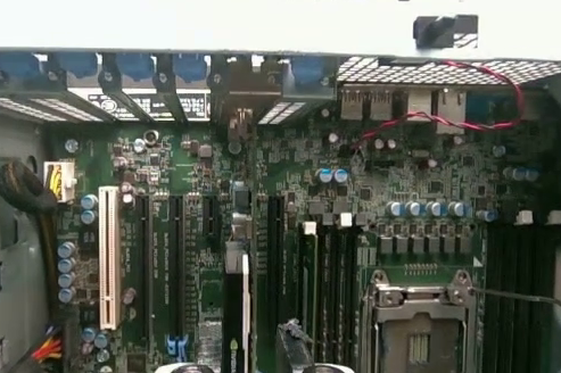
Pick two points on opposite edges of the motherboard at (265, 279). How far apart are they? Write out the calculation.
Real size ≈ 27.6 cm
Edge pixels: (60, 301), (491, 256)
Size in the image = √((491 - 60)² + (301 - 256)²) = 433 px
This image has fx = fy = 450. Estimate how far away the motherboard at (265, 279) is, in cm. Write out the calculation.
Distance = focal length × real size / size in the image = 450 × 27.6 / 433 = 28.7 cm
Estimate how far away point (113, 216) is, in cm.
26.5
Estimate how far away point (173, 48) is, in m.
0.128
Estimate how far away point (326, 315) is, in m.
0.284
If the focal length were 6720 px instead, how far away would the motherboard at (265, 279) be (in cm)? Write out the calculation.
Distance = focal length × real size / size in the image = 6720 × 27.6 / 433 = 428.3 cm
